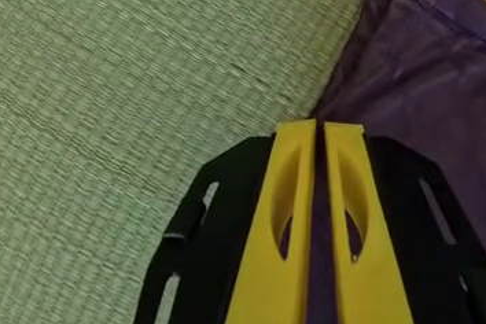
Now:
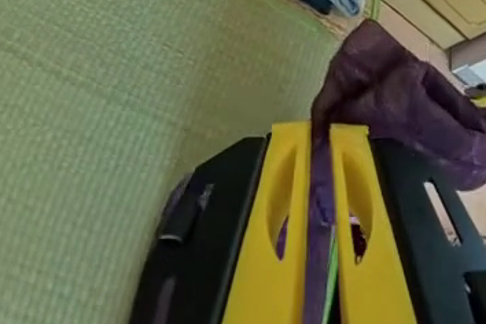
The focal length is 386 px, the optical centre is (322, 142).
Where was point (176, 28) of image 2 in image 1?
[262, 28]
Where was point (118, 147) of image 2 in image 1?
[129, 258]
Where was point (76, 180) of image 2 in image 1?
[59, 303]
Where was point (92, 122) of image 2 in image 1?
[86, 211]
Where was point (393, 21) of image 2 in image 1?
out of view
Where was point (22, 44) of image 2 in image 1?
out of view
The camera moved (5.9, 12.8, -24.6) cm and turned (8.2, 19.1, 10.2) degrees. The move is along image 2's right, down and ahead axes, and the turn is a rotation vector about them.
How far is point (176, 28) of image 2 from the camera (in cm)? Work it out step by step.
Same point in image 1: (262, 28)
Lens distortion: too large to triangulate
Estimated depth ~ 49.1 cm
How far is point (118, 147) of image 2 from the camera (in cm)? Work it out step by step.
Same point in image 1: (129, 258)
Lens distortion: too large to triangulate
Estimated depth ~ 41.1 cm
